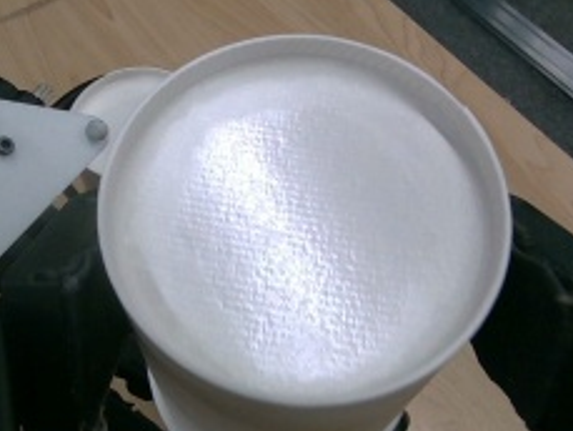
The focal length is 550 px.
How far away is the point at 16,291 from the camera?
0.214ft

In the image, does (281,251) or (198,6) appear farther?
(198,6)

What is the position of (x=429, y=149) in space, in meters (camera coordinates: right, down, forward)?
(0.021, -0.010, 0.084)

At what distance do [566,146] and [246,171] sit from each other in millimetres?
1205

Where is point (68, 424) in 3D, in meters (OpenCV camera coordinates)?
(-0.029, 0.028, 0.071)

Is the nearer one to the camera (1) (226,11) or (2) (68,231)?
(2) (68,231)

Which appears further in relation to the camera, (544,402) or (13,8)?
(13,8)

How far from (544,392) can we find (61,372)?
64 millimetres

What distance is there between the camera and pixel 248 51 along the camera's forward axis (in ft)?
0.28

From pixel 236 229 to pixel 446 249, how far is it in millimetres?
29

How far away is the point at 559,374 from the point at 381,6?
0.42 m

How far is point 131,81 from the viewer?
0.22m

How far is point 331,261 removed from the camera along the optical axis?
75 millimetres

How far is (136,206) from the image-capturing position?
0.08 m

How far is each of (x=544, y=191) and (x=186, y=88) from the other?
343mm

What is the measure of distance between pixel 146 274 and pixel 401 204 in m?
0.04

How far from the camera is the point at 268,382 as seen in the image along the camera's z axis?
6.8 cm

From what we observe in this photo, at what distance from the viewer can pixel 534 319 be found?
78 mm

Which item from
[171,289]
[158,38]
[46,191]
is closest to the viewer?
[171,289]

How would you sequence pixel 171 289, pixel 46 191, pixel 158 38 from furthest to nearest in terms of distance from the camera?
pixel 158 38, pixel 46 191, pixel 171 289

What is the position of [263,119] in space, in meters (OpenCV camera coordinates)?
(-0.004, -0.015, 0.083)

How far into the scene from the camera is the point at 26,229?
0.13 metres

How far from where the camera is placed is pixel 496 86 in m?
1.19
